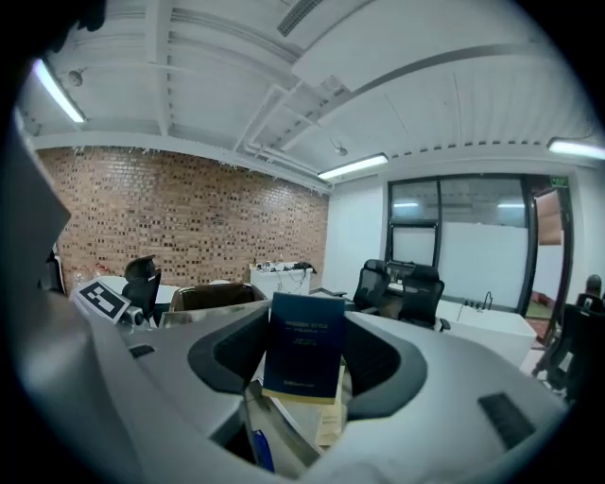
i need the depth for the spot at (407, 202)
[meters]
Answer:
2.260 meters.
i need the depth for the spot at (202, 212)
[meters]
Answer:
1.830 meters.
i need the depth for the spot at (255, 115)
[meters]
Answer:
1.094 meters.
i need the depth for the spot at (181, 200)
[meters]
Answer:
1.618 meters.
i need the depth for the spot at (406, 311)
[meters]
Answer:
1.363 meters.
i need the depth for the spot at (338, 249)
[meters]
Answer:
3.071 meters.
